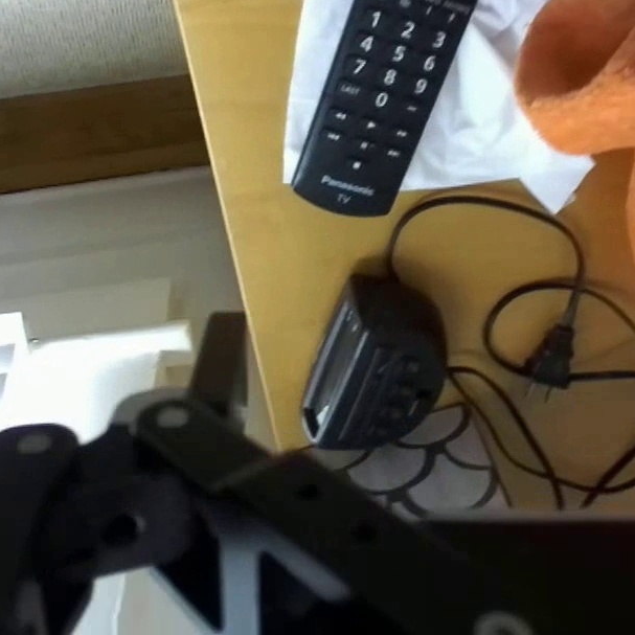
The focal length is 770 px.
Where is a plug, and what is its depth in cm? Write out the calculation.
Pixel: (548, 361)
Edge pixels: (545, 385), (553, 327)
Apparent span = sqrt((553 - 545)^2 + (385 - 327)^2) = 59 px
Real span: about 3.4 cm
Depth = focal length * real span / apparent span = 770 * 3.4 / 59 = 44.4 cm
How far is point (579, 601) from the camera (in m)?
0.08
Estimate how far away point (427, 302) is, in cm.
40.3
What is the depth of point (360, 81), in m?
0.33
